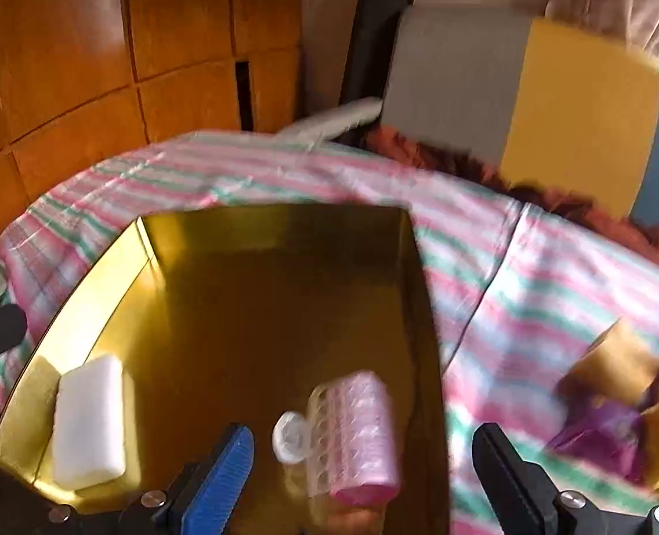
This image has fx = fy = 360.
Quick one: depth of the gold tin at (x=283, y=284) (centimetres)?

31.0

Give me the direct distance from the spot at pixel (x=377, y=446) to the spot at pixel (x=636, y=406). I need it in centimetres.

18.8

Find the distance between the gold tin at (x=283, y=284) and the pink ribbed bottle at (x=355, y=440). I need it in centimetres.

17.9

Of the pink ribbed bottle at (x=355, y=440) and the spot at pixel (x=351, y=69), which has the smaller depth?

pink ribbed bottle at (x=355, y=440)

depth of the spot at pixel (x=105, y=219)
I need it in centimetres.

46.7

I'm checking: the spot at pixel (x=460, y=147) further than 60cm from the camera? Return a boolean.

True

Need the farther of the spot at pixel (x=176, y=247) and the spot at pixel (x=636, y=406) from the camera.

spot at pixel (x=176, y=247)

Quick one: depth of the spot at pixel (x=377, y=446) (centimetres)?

14.9

